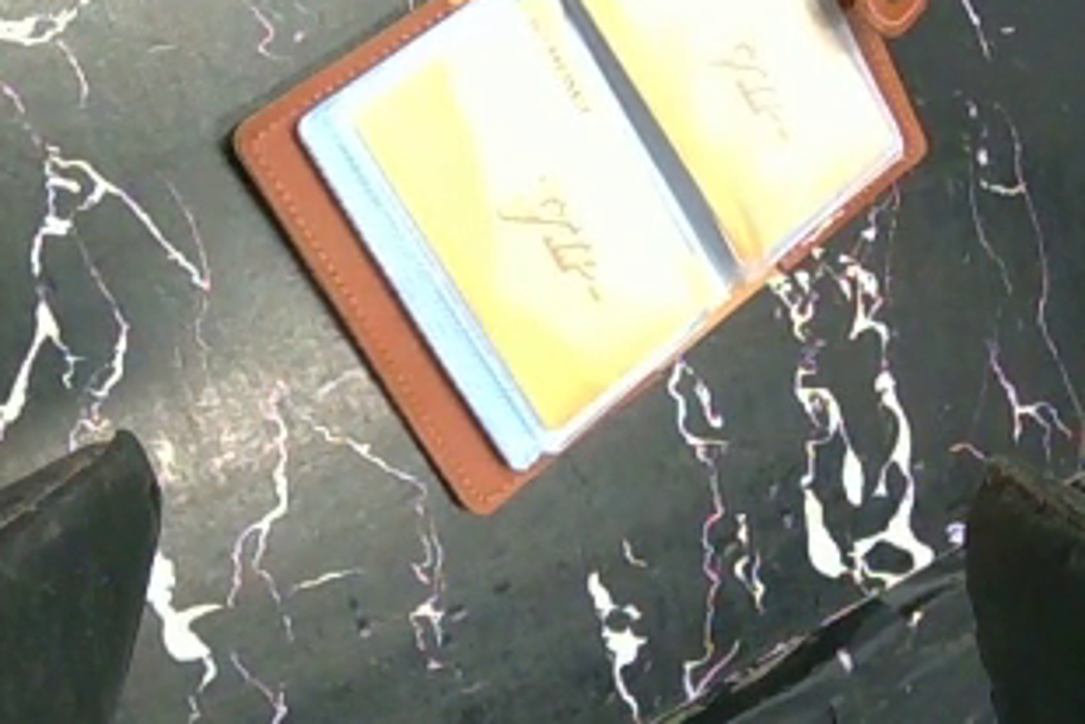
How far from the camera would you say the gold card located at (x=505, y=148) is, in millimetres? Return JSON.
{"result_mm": 303}
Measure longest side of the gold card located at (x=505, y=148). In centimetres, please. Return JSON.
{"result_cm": 9.1}
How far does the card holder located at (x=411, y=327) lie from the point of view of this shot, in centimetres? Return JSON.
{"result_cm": 30.1}
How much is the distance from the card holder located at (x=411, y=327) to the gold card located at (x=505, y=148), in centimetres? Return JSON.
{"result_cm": 4.4}
